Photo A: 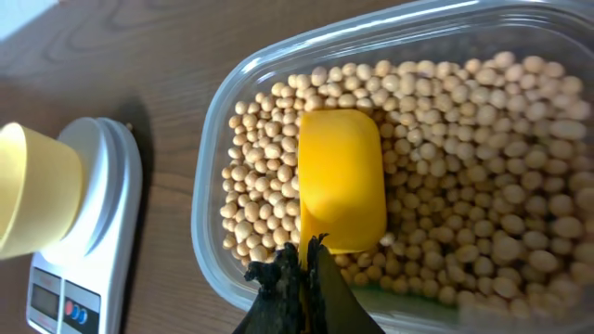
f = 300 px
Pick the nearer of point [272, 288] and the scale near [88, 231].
point [272, 288]

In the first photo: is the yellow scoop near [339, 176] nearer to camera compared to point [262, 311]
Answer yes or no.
no

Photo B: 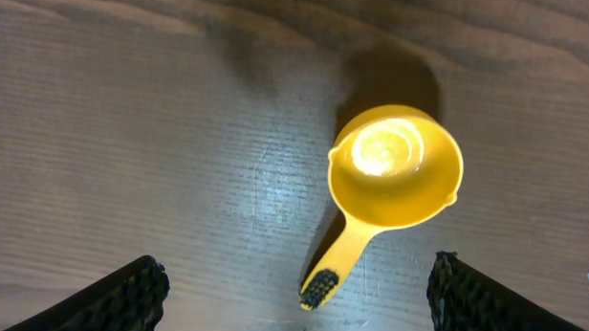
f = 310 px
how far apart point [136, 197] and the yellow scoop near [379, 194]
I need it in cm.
15.3

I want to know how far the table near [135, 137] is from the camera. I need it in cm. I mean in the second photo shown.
18.7

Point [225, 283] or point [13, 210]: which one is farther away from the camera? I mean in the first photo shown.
point [13, 210]

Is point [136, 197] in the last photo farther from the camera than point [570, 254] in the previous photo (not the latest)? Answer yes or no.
yes

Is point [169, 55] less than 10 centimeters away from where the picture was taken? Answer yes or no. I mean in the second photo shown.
no

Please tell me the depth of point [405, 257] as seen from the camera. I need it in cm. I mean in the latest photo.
20.4

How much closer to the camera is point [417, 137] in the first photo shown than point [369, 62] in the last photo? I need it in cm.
4.5

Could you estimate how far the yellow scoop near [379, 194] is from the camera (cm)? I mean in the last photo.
18.0

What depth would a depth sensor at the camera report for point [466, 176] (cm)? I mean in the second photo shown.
18.3

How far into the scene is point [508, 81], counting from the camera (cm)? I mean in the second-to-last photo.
10.9

